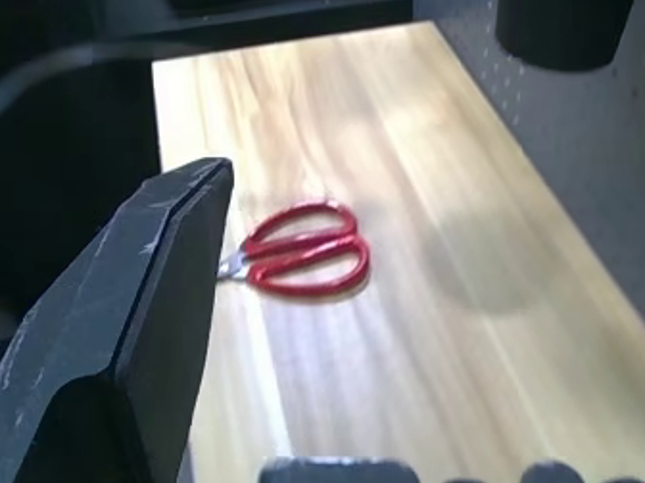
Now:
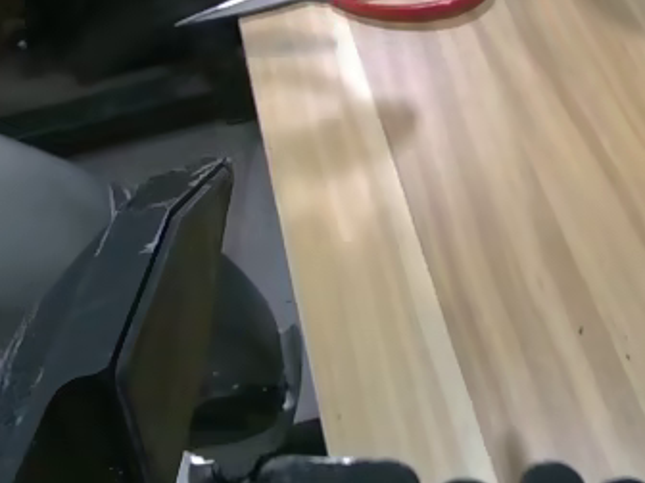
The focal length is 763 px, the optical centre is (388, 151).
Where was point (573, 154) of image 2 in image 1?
[415, 403]
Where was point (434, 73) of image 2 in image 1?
[318, 338]
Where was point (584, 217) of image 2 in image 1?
[420, 452]
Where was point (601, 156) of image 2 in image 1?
[436, 404]
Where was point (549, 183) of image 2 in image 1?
[397, 425]
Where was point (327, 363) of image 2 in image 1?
out of view
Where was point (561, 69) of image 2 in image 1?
[413, 337]
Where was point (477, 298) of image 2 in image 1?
out of view
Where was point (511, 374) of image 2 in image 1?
out of view
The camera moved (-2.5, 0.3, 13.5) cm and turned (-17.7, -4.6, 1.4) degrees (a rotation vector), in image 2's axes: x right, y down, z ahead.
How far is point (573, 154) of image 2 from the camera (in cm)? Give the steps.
Same point in image 1: (415, 403)
Lens distortion: small
Without the rotation = (415, 403) rotated by (17.7, 4.6, -1.4) degrees = (477, 158)
Parallax in x = 477 − 573 = -96 px
Pixels from centre = 477 − 388 = 89 px
Depth = (focal length × move right − pixels from centre × move ahead) ÷ parallax = (763 × (-2.5) − 89 × 13.5) ÷ (-96) = (-1907.5 − 1201.5) ÷ (-96) = -3109 ÷ (-96) = 32.4 cm
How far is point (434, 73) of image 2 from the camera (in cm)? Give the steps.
Same point in image 1: (318, 338)
Lens distortion: small
Without the rotation = (318, 338) rotated by (17.7, 4.6, -1.4) degrees = (383, 99)
Parallax in x = 383 − 434 = -51 px
Pixels from centre = 383 − 388 = -5 px
Depth = (focal length × move right − pixels from centre × move ahead) ÷ parallax = (763 × (-2.5) − (-5) × 13.5) ÷ (-51) = (-1907.5 − (-67.5)) ÷ (-51) = -1840 ÷ (-51) = 36.1 cm
